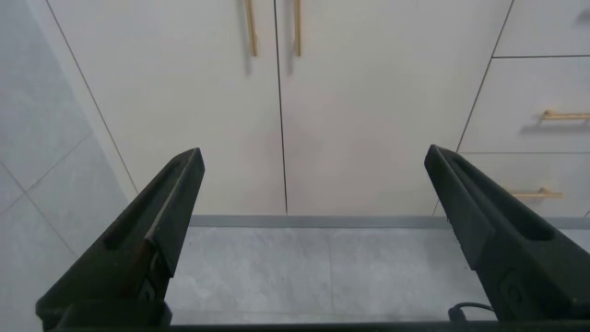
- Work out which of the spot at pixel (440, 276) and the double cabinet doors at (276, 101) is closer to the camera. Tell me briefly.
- Should be the double cabinet doors at (276, 101).
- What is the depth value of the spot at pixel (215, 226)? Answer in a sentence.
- It's roughly 0.986 m from the lens.
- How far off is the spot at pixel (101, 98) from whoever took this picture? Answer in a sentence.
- The camera is 0.640 m from the spot at pixel (101, 98).
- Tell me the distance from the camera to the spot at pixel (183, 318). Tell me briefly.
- Roughly 0.778 m from the viewpoint.
